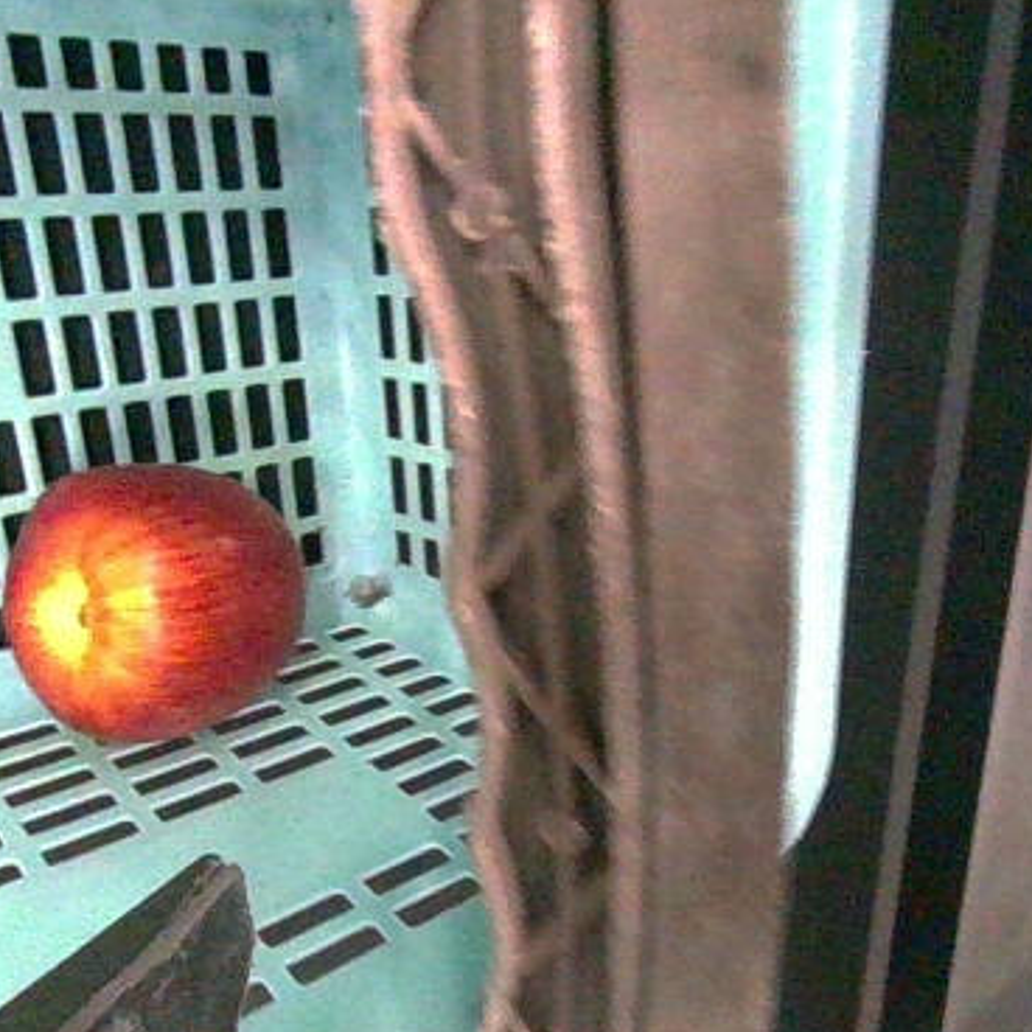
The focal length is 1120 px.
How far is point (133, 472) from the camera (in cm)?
31.7
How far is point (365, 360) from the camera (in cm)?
38.3
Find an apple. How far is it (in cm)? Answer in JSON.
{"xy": [152, 601], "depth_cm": 30.4}
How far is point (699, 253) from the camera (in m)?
0.075
